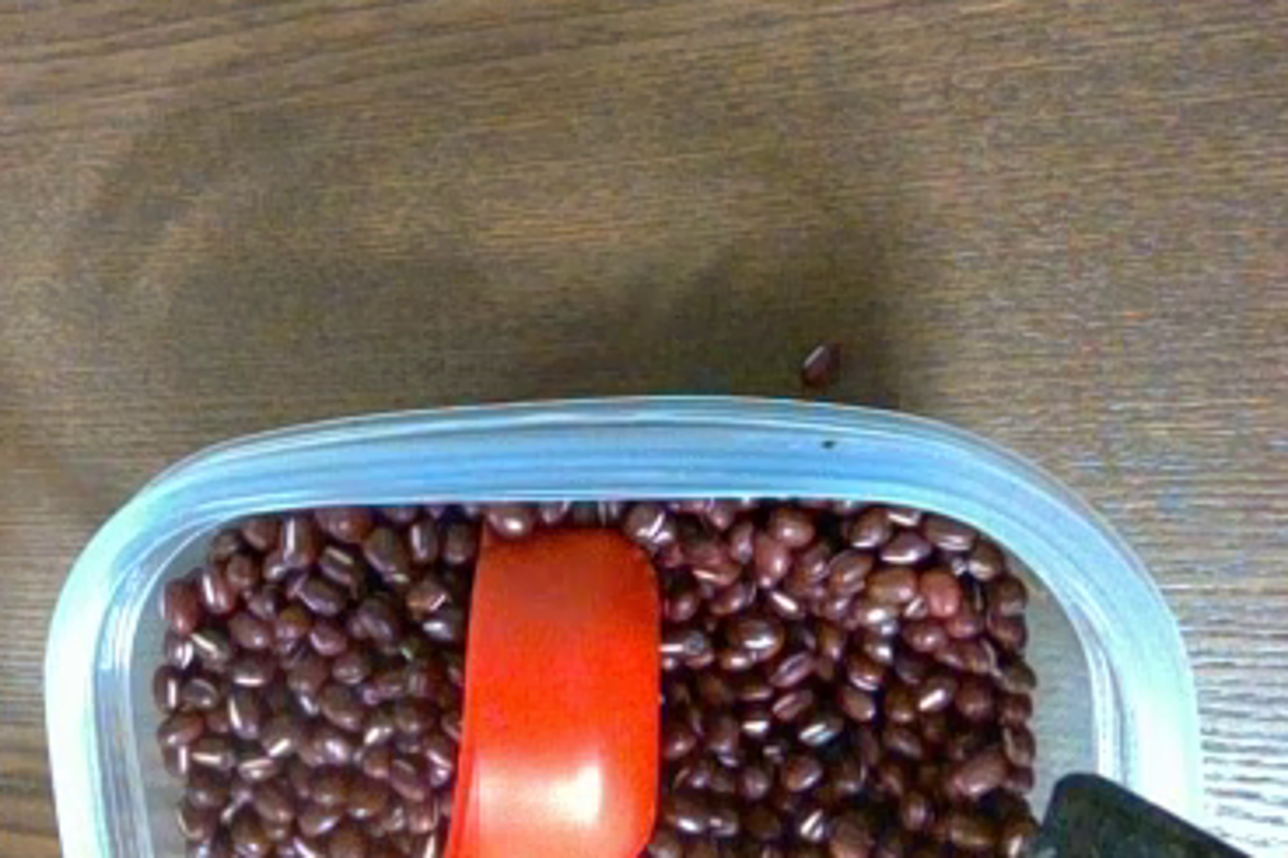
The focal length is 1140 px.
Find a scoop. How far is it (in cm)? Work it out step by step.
Position in the image: (565, 618)
Endpoints: (461, 777), (655, 804)
Apparent span = √((655 - 461)² + (804 - 777)²) = 196 px
True span ≈ 2.8 cm
Distance from the camera = focal length · true span / apparent span = 1140 · 2.8 / 196 = 16.3 cm
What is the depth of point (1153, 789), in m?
0.137
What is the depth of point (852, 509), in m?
0.171
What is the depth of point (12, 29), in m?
0.245
